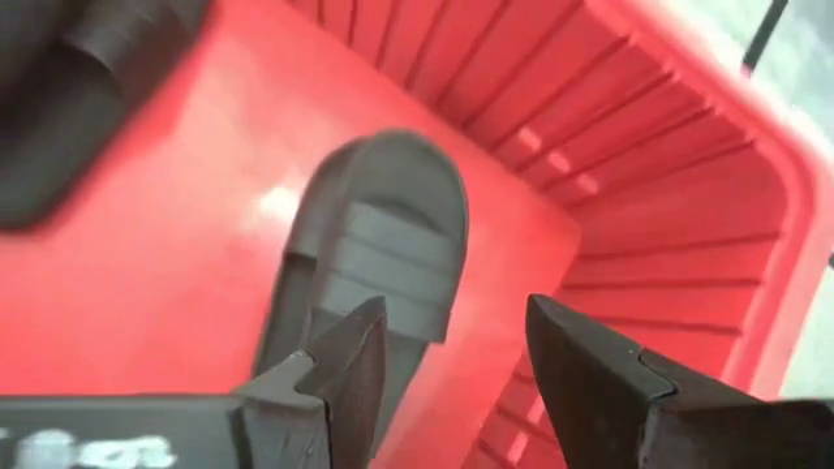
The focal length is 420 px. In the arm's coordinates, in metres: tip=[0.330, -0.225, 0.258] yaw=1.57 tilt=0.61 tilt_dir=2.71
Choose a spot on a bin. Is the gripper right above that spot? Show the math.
Bin: pixel (649, 190)
Spot straight below the gripper: (340, 314)
Error right in the image ≈ 0.212 m
Error up in the image ≈ 0.091 m
Image right, in the arm's axes = (cos(yaw), sin(yaw)) = (cos(1.57), sin(1.57)) = (0.001, 1.000)
Image up, in the arm's axes = (-sin(yaw), cos(yaw)) = (-1.000, 0.001)
Move = error right × image right + error up × image up = 0.212 × (0.001, 1.000) + 0.091 × (-1.000, 0.001) = (-0.091, 0.212) m
New position = tip + move = (0.330, -0.225) + (-0.091, 0.212) = (0.239, -0.013) m
Distance to move = √((-0.091)² + 0.212²) = 0.231 m
Lined up (within 0.02 m)? 0.231 ≥ 0.02, so no
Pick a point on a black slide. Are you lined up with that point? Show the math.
Black slide: pixel (381, 227)
Spot straight below the gripper: (340, 314)
Error right in the image ≈ 0.007 m
Error up in the image ≈ 0.049 m
Image right, in the arm's axes = (cos(yaw), sin(yaw)) = (cos(1.57), sin(1.57)) = (0.001, 1.000)
Image up, in the arm's axes = (-sin(yaw), cos(yaw)) = (-1.000, 0.001)
Move = error right × image right + error up × image up = 0.007 × (0.001, 1.000) + 0.049 × (-1.000, 0.001) = (-0.049, 0.007) m
New position = tip + move = (0.330, -0.225) + (-0.049, 0.007) = (0.281, -0.218) m
Distance to move = √((-0.049)² + 0.007²) = 0.049 m
Lined up (within 0.02 m)? 0.049 ≥ 0.02, so no
